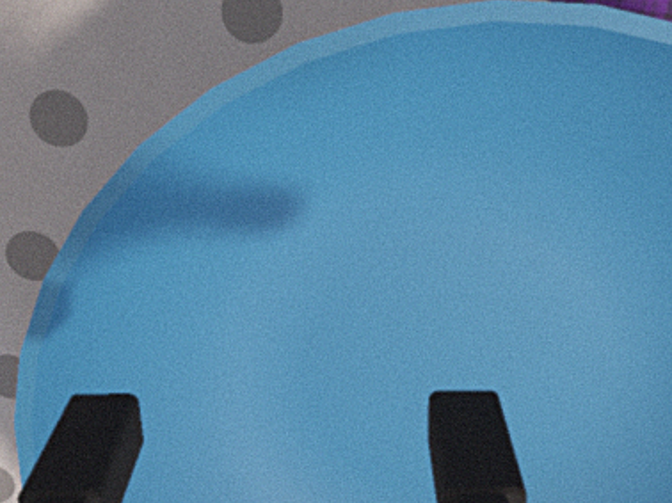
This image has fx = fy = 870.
Am I supposed to move up or down in my camera frame to point at point 372,93?
Options: up | down
up
Robot self-check: advance 4 inches in gripper direction; still short of point 372,93?
Options: No | Yes
No
Fingertips to the bowl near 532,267: how far?
Options: 5.6 inches | 3.0 inches | 0.8 inches | 1.6 inches
3.0 inches
Operator check: point 372,93 left or right of TCP?
Options: left | right
right
